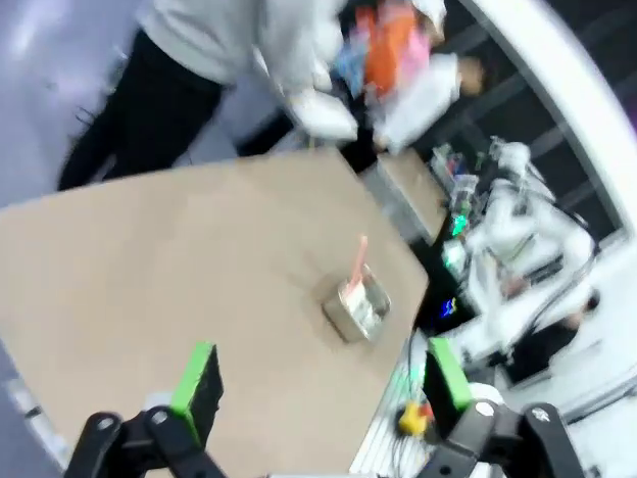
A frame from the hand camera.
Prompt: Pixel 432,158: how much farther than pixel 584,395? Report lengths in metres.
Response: 2.1 m

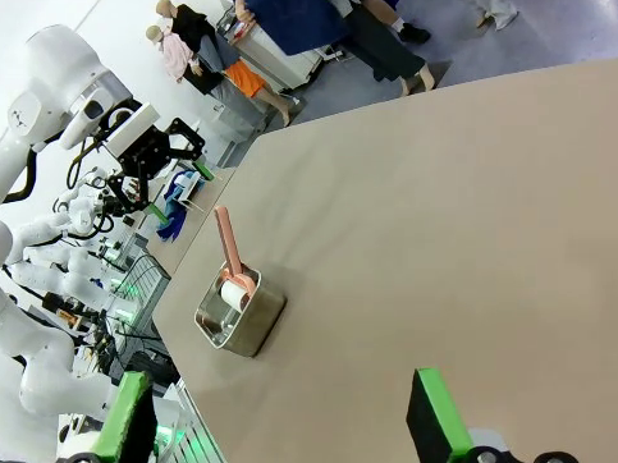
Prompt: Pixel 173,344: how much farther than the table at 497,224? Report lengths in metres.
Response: 0.5 m

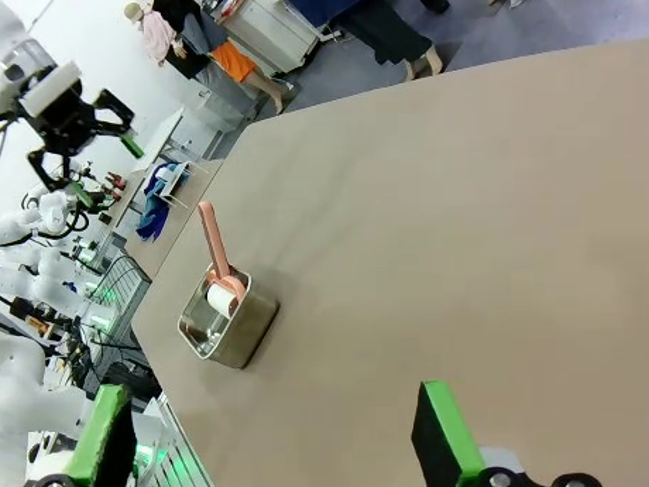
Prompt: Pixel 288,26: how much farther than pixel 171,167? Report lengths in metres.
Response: 1.6 m

